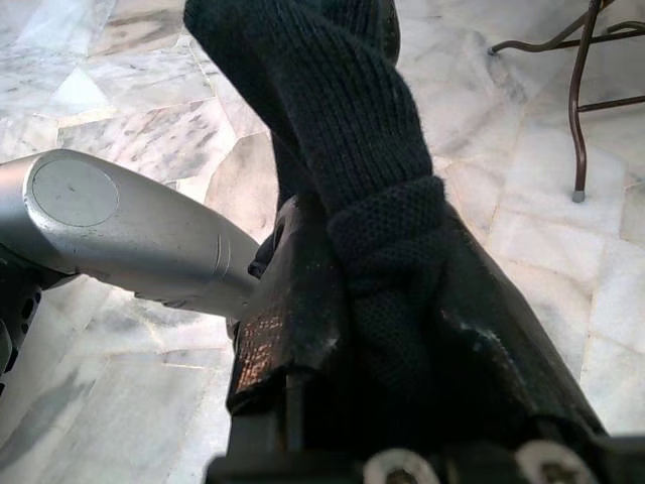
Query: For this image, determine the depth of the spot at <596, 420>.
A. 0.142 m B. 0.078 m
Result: B
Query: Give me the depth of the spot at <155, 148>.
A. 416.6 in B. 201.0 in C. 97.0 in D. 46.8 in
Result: D
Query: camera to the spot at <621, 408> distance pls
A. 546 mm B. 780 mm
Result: B
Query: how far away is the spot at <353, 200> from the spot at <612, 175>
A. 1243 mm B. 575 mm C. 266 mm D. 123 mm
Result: A
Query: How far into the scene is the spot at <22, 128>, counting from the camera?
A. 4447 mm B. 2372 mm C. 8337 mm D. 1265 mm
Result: D
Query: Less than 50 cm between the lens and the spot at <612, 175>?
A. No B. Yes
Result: A
